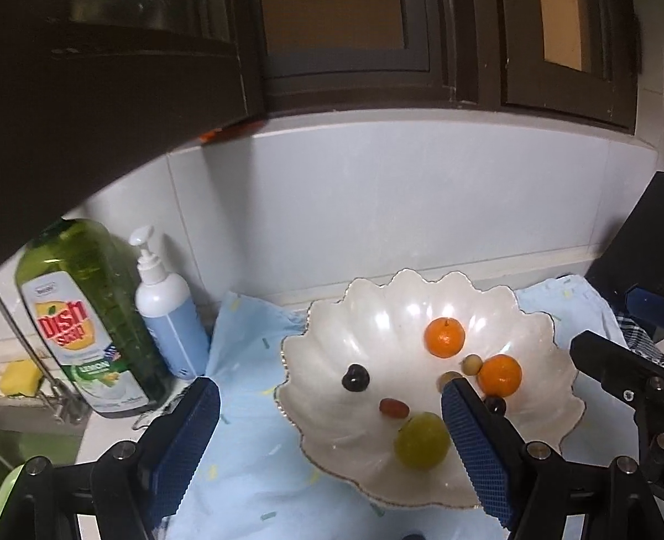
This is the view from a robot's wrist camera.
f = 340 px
which is nearer, the green fruit located at (421, 448) or the white scalloped bowl located at (324, 358)
Answer in a sentence.
The nearer one is the green fruit.
Is the white pump bottle located at (166, 311) or is the light blue cloth located at (280, 513) the farther one from the camera? Answer in a sentence.
The white pump bottle is the more distant one.
Measured from the camera, is pixel (304, 453) farther than the green dish soap bottle located at (80, 325)? Return a boolean.
false
